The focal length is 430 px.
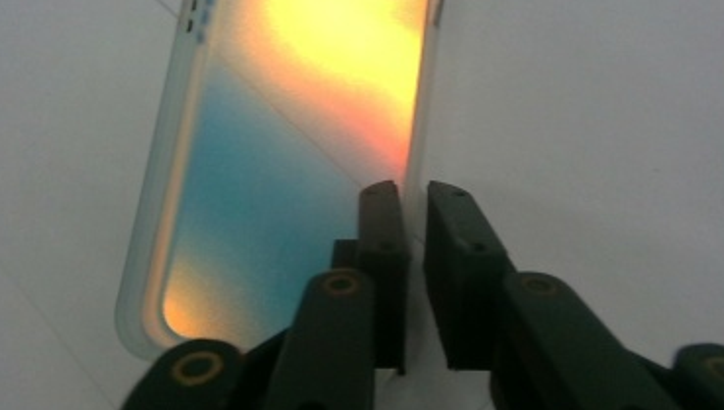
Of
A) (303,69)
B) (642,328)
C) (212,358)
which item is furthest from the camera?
(303,69)

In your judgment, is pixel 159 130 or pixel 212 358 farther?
pixel 159 130

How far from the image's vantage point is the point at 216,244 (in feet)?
0.404

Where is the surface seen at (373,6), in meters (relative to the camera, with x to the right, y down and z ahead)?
(0.004, -0.058, 0.124)

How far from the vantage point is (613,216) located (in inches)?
4.21

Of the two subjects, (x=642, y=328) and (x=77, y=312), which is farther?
(x=77, y=312)

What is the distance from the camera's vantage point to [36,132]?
0.137 meters

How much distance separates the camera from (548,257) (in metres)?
0.108

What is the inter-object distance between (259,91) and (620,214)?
0.344 feet

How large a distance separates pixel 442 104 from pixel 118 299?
0.357ft

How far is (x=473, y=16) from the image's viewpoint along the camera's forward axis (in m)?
0.119

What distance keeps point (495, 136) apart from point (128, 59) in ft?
0.378

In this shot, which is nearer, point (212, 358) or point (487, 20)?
point (212, 358)

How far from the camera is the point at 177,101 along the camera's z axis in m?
0.131

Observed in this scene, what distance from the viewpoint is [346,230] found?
11.7 centimetres

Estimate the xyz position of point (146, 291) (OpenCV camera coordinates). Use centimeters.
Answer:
(-6.2, 2.5, 12.5)

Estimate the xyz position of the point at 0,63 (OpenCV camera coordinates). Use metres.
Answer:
(-0.120, -0.047, 0.143)

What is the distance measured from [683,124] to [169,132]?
0.469ft

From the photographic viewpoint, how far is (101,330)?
0.412ft

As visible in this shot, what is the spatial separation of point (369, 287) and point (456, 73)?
0.076 m

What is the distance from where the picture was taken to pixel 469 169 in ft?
0.375

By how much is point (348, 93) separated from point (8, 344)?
0.412 ft

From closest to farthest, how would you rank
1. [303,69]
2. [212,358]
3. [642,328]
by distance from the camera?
[212,358] → [642,328] → [303,69]
